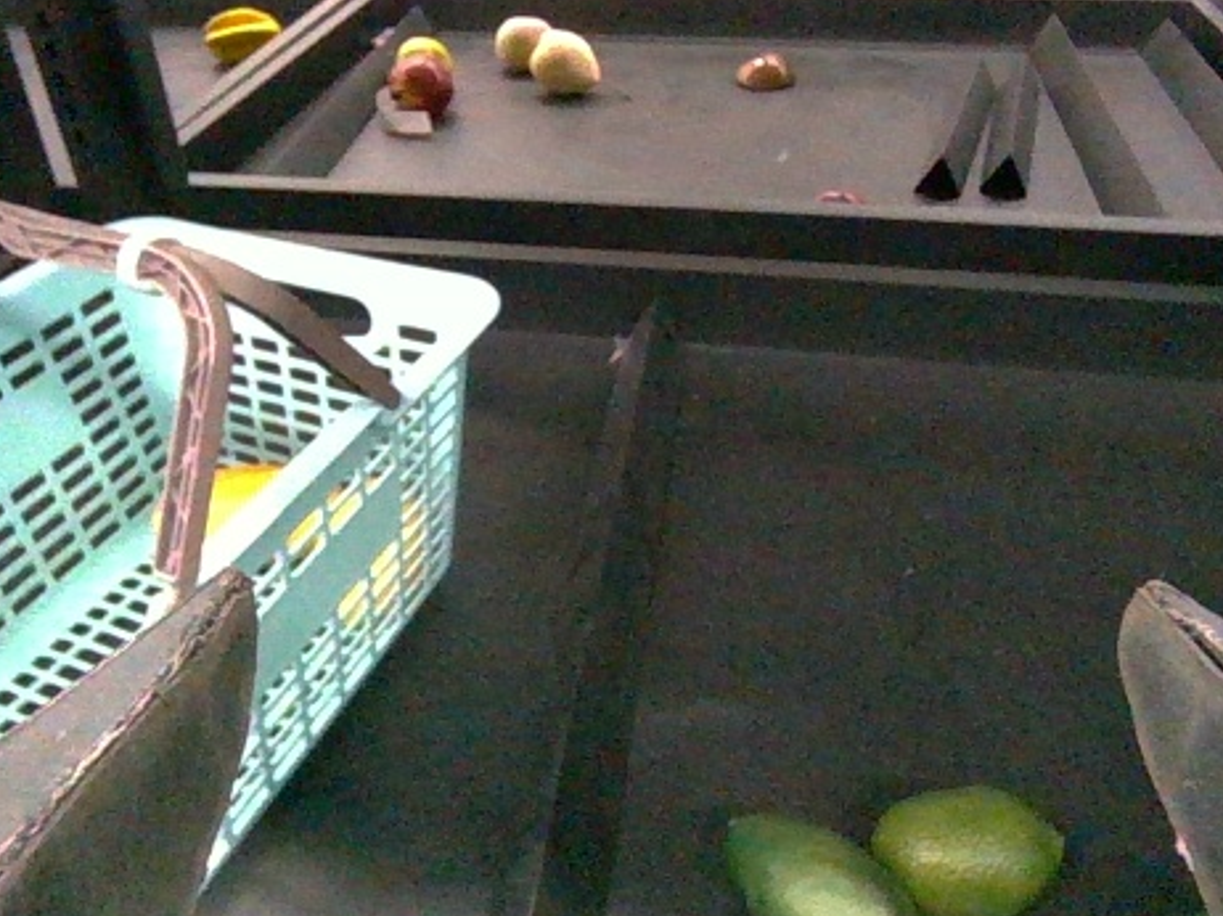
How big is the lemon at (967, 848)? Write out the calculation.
Real size ≈ 6.5 cm
Endpoints: (917, 899), (1016, 800)
Size in pixels = sqrt((1016 - 917)^2 + (899 - 800)^2) = 140 px
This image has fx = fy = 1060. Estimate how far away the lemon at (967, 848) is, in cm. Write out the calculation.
Depth = focal length * real size / size in pixels = 1060 * 6.5 / 140 = 49.2 cm
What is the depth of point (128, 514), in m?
0.672
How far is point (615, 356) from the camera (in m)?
0.887
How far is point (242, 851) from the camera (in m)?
0.502
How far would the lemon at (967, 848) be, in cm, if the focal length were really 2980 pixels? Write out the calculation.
Depth = focal length * real size / size in pixels = 2980 * 6.5 / 140 = 138.4 cm
